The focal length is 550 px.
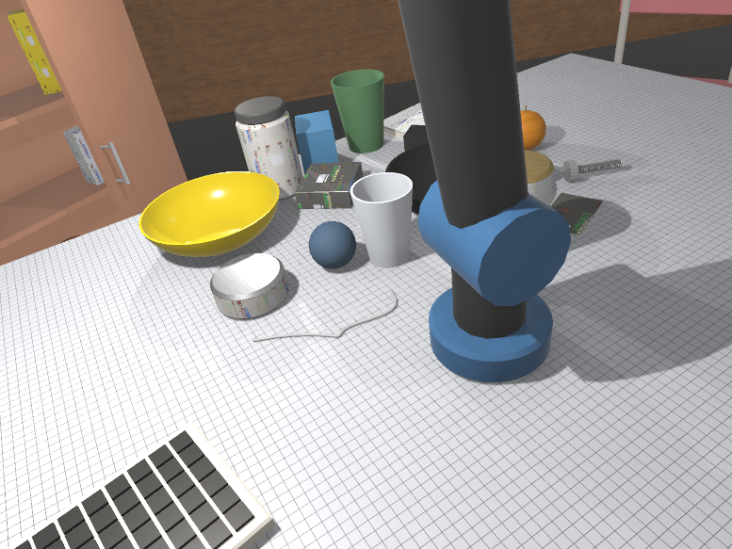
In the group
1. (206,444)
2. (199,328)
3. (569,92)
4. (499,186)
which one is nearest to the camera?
(499,186)

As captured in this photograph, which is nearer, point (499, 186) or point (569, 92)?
point (499, 186)

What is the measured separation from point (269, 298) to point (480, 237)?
27.5cm

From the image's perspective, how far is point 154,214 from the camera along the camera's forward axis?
2.458ft

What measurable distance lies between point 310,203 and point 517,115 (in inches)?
17.45

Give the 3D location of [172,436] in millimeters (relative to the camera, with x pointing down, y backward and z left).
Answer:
(140, -473, 167)

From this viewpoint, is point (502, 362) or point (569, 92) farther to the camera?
point (569, 92)

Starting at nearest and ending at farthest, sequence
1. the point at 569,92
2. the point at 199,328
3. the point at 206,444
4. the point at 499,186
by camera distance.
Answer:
1. the point at 499,186
2. the point at 206,444
3. the point at 199,328
4. the point at 569,92

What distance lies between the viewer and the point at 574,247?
0.634 metres

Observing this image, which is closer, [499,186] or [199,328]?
[499,186]

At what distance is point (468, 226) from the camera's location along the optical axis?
1.378ft

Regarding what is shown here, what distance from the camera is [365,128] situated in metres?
0.876

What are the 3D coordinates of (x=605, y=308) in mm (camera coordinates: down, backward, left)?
(34, -549, -239)

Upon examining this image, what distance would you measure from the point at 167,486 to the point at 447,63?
37.6 cm

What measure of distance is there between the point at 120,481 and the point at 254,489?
0.109 metres

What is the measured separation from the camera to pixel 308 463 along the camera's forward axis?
45.0cm

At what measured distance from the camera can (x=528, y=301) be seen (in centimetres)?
52.0

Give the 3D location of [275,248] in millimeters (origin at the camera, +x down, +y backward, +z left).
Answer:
(-35, -714, 118)

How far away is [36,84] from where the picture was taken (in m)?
1.598

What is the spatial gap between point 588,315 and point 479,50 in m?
0.316

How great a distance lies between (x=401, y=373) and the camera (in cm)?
51.5

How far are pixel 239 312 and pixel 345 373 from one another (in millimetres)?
148

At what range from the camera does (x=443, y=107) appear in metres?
0.358
